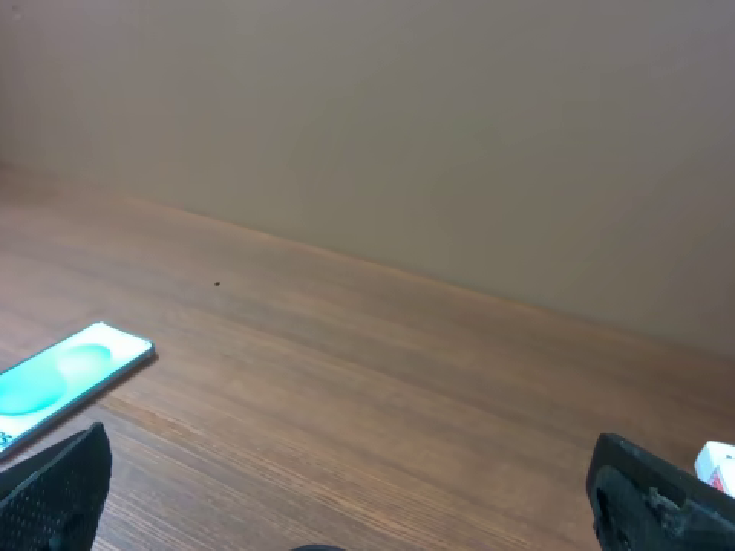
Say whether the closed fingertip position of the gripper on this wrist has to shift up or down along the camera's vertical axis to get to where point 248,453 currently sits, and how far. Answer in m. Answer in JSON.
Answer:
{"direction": "down", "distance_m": 0.087}

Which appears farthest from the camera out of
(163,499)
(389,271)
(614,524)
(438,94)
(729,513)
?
(389,271)

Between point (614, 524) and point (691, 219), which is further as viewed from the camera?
point (691, 219)

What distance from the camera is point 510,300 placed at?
0.618m

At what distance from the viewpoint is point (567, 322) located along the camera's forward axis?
587 mm

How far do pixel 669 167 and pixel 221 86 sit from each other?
0.545 m

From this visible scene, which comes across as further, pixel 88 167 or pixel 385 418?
pixel 88 167

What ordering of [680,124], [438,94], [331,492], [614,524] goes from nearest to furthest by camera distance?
1. [614,524]
2. [331,492]
3. [680,124]
4. [438,94]

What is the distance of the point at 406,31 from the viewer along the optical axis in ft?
1.821

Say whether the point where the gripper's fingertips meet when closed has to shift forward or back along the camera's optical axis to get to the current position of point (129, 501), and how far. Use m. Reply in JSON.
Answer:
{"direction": "forward", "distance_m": 0.192}

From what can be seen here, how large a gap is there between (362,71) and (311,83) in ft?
0.224

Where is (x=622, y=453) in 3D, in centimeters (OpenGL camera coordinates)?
(4.4, -3.1, -8.6)

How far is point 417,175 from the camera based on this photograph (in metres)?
0.609

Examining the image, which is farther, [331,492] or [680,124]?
[680,124]

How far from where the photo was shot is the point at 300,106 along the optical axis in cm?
62.9

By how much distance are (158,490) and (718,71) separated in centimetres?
58.9

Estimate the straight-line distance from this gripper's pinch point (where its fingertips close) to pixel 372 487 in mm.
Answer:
254

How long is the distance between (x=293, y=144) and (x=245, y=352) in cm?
32.1

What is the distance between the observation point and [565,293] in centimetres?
59.7

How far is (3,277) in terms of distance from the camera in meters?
0.496

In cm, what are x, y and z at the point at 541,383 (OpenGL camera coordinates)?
(16.1, -10.0, -46.7)

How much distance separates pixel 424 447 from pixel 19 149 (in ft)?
2.858

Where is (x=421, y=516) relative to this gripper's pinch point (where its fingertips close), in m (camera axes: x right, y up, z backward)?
(0.037, -0.116, -0.216)

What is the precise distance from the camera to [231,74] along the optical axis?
0.646 meters

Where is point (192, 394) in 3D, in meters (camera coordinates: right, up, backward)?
(-0.137, -0.092, -0.381)

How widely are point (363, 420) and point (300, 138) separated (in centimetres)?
39.9

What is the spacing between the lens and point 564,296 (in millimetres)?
599
